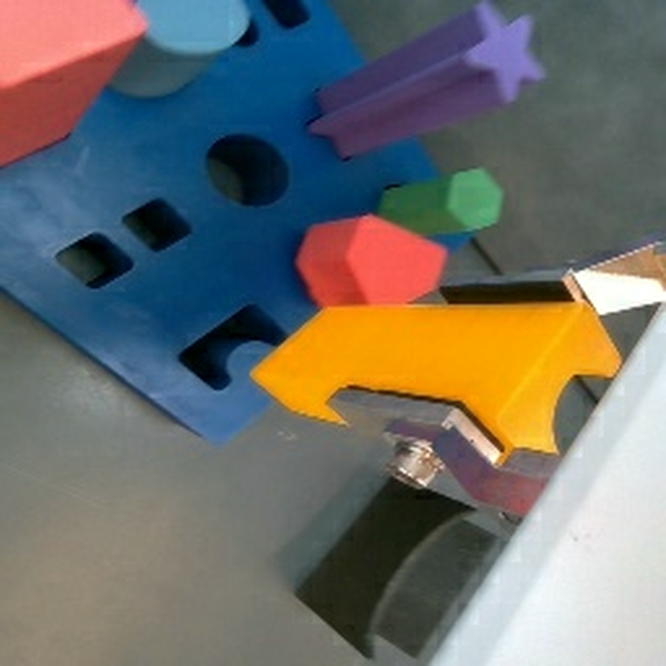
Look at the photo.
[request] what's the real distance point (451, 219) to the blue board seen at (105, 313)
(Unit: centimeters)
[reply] 16.6 cm
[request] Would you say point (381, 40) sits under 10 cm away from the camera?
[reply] No
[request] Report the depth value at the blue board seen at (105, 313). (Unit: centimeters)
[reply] 21.7 cm
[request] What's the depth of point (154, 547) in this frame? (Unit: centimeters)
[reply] 28.9 cm
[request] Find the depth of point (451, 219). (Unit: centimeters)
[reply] 26.1 cm
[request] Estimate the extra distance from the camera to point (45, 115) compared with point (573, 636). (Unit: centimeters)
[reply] 9.2 cm
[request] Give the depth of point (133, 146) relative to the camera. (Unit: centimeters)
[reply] 21.8 cm
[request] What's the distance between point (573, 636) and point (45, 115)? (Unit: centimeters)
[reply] 18.9 cm
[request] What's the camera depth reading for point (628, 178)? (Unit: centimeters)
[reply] 35.9 cm
